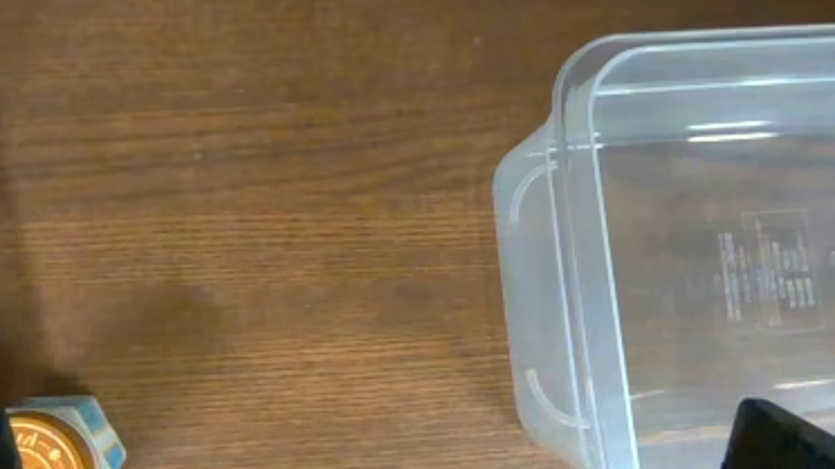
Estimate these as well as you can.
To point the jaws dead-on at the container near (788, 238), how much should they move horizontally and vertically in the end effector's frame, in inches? Right: 6.6 in; down: 3.0 in.
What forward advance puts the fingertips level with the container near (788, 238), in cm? 18.6 cm.
